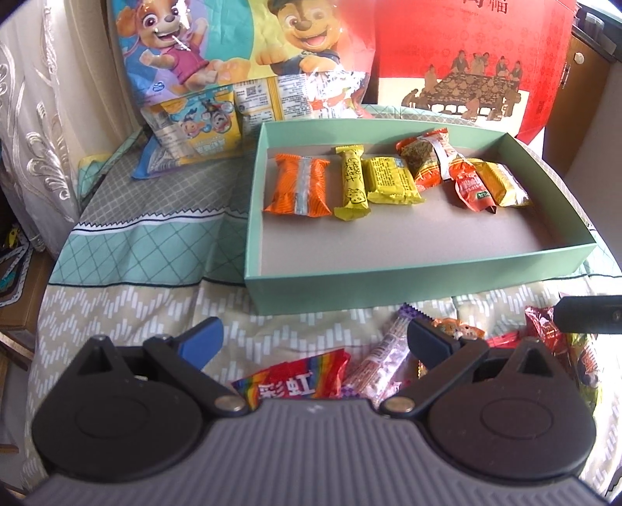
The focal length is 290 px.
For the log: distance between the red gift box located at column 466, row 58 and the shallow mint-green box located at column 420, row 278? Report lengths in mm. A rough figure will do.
About 440 mm, straight-line.
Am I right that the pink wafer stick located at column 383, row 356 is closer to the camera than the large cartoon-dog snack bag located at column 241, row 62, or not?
Yes
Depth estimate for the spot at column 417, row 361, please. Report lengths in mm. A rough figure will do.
Maybe 211 mm.
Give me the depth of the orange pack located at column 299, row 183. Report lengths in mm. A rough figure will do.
310 mm.
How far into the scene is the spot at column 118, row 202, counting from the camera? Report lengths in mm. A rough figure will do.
342 mm or so.
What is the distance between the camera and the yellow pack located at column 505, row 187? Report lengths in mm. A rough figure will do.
Close to 318 mm.
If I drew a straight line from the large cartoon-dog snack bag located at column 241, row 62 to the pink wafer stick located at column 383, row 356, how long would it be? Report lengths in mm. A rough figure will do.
~365 mm
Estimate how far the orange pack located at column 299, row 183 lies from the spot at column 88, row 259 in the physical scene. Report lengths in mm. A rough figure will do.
My estimate is 283 mm.
